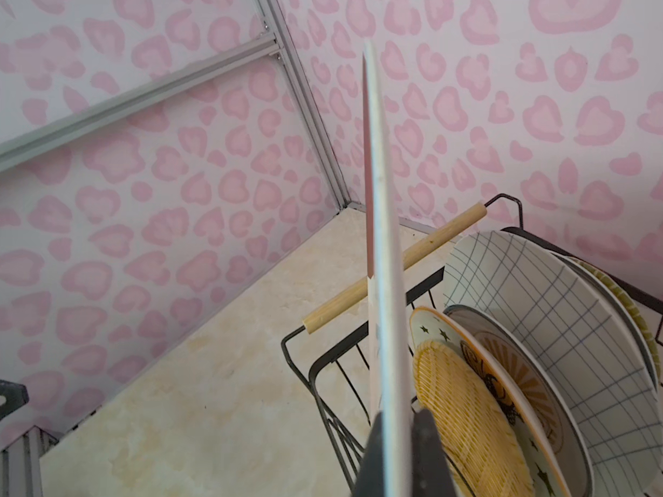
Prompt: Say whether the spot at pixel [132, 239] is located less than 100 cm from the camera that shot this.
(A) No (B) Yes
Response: (B) Yes

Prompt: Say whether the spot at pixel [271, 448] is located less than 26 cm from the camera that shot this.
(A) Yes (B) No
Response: (B) No

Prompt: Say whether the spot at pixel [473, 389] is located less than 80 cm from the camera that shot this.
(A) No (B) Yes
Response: (B) Yes

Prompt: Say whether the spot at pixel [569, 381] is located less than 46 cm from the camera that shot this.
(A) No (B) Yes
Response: (B) Yes

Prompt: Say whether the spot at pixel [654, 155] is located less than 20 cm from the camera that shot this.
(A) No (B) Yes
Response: (A) No

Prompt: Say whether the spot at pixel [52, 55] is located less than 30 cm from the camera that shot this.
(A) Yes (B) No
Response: (B) No

